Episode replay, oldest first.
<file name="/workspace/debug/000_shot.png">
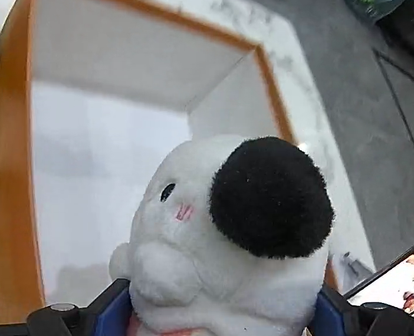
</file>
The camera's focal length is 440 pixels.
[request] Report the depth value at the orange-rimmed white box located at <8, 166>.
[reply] 20.9 cm
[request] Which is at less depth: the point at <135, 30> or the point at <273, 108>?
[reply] The point at <135, 30>
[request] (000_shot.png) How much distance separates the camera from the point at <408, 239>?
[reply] 167.6 cm
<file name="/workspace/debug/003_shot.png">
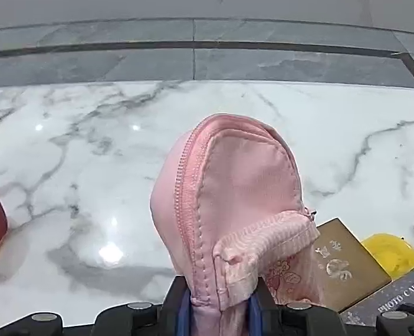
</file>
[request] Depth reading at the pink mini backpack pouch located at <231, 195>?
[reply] 15.6 cm
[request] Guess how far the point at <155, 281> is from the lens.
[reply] 30.3 cm
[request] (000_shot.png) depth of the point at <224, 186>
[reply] 11.6 cm
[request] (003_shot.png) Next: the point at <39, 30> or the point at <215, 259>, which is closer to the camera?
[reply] The point at <215, 259>
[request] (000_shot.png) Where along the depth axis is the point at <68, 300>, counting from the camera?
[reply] 27.6 cm
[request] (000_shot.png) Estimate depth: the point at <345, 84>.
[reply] 188.3 cm
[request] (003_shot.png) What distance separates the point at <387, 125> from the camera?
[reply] 44.9 cm
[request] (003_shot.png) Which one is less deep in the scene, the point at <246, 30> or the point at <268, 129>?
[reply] The point at <268, 129>
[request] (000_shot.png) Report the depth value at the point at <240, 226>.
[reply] 11.2 cm
